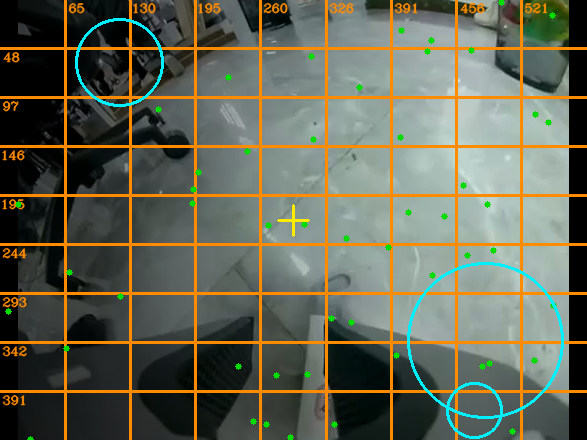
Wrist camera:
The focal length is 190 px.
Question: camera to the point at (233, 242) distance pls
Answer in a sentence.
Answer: The picture puts the point at (233, 242) at a depth of 234 millimetres.

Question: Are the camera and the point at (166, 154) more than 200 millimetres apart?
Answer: Yes

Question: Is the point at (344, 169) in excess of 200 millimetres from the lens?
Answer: Yes

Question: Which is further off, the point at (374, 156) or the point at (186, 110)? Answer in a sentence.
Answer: Ranking the point at (374, 156) and the point at (186, 110) by depth, the farther comes out as the point at (186, 110).

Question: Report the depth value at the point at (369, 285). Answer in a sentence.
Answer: The estimated depth of the point at (369, 285) from the camera is 163 millimetres.

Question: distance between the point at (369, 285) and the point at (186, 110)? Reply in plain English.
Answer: Straight-line distance, the point at (369, 285) to the point at (186, 110): 810 millimetres.

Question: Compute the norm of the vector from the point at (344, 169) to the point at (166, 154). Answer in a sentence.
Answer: The point at (344, 169) and the point at (166, 154) are 385 millimetres apart.

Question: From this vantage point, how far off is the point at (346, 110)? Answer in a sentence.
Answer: The z-distance from the camera to the point at (346, 110) is 313 millimetres.

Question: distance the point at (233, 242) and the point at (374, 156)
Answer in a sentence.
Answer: The point at (374, 156) lies at a distance from the point at (233, 242) of about 212 millimetres.

